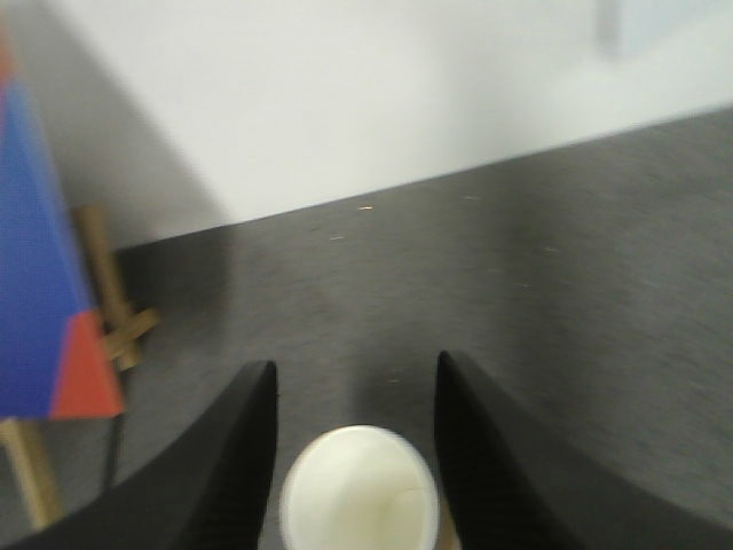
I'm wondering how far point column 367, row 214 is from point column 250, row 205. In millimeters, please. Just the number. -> 161
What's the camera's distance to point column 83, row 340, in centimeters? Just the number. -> 38.4
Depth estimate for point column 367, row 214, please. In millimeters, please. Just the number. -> 571
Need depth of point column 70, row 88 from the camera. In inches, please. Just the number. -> 20.4
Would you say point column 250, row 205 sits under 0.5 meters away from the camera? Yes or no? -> no
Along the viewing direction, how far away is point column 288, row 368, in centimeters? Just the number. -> 53.0
